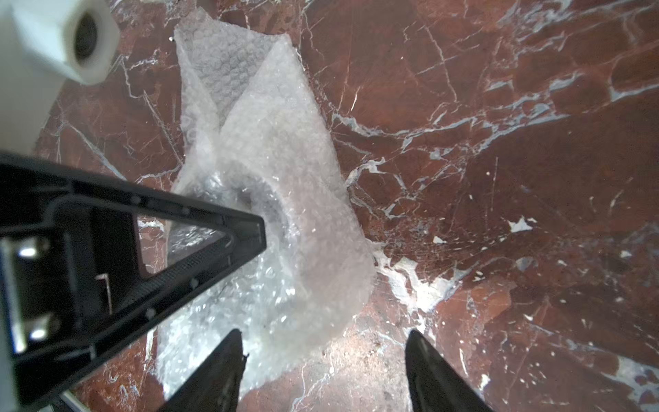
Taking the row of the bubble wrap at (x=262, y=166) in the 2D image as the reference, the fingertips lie below it.
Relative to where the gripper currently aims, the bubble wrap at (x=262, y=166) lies 35 millimeters left and 49 millimeters up.
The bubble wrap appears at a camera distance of 130 millimeters.
